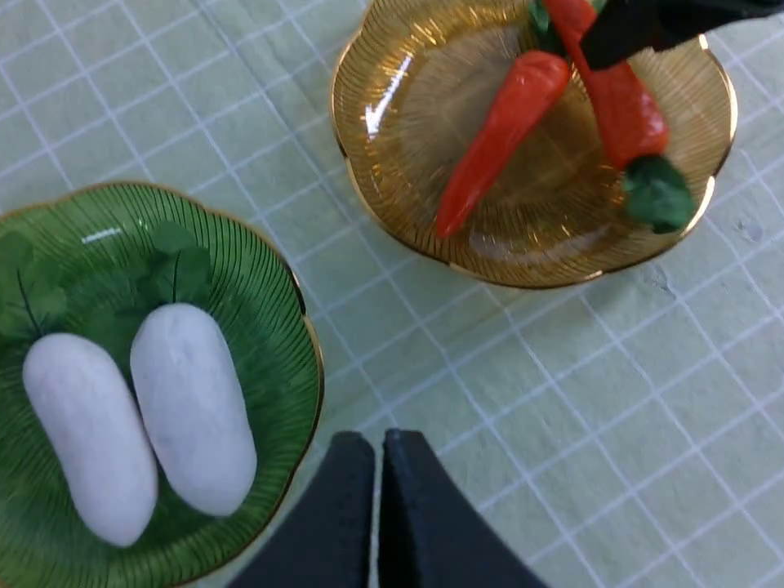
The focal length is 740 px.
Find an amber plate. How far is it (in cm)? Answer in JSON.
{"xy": [549, 235], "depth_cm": 47.2}
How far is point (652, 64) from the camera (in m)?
0.495
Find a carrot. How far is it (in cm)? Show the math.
Position in the image: (531, 91)
Edge pixels: (442, 238), (552, 54)
Apparent size = √((552 − 442)² + (238 − 54)²) = 214 px
Physical size ≈ 13.7 cm
Depth = focal length × physical size / apparent size = 740 × 13.7 / 214 = 47.4 cm
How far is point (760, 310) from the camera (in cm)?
47.1
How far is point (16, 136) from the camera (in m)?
0.499
